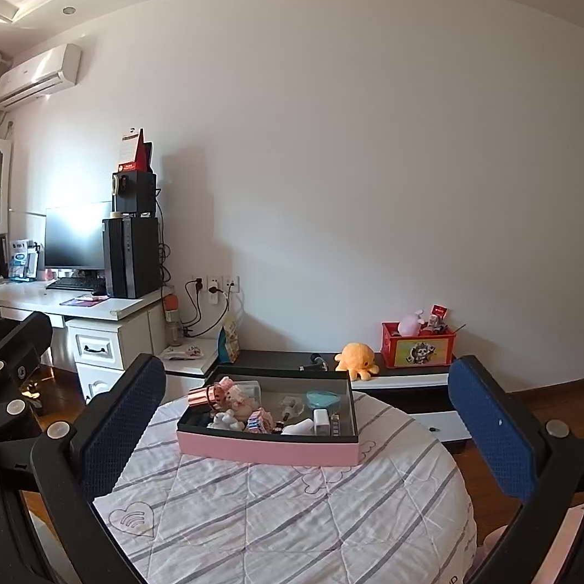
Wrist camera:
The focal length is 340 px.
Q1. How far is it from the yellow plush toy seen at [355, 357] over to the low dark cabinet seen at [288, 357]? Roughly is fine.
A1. 0.4 m

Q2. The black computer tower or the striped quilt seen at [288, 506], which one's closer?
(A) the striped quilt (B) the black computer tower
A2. A

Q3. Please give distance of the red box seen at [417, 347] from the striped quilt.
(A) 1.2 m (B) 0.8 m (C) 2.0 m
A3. A

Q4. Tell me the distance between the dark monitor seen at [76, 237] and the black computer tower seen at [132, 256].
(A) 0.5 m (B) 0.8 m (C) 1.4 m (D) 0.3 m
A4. A

